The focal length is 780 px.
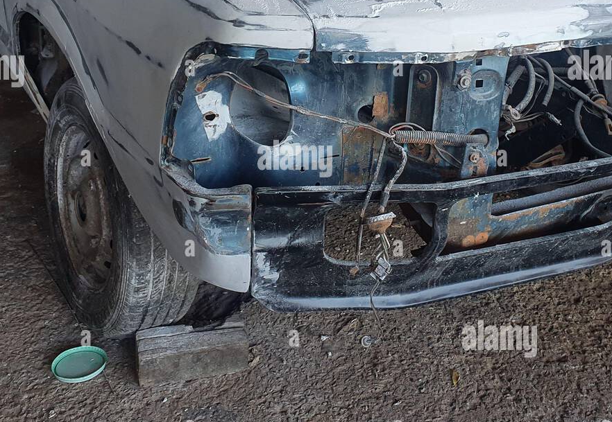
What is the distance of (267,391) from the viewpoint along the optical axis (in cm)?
242

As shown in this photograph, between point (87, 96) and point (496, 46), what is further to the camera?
point (87, 96)

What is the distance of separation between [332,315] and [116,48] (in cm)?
127

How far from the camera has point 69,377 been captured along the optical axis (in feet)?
7.89

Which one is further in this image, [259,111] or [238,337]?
[238,337]

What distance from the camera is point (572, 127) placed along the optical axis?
2.45 m

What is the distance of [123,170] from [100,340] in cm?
78

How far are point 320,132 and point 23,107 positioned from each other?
2763 mm

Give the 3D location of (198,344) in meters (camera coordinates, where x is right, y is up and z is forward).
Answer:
(-0.33, -0.42, 2.42)

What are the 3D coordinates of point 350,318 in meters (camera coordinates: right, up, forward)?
(0.16, -0.38, 2.76)

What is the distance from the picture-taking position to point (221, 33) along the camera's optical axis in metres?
1.63

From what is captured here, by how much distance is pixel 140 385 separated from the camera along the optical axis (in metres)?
2.40

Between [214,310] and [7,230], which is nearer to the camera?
[214,310]

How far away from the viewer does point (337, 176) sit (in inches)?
79.8

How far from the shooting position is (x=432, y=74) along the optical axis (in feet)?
6.29

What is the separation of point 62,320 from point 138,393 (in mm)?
470

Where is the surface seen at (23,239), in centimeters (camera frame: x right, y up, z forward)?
(-112, -11, 307)

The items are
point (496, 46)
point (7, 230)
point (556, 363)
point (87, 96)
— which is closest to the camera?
point (496, 46)

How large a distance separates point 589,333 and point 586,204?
2.24 ft

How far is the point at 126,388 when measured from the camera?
2.40 metres

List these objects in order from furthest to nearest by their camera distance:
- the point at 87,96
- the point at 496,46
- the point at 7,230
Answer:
the point at 7,230 → the point at 87,96 → the point at 496,46

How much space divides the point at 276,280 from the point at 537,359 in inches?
44.5

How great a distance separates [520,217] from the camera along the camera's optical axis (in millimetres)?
2156
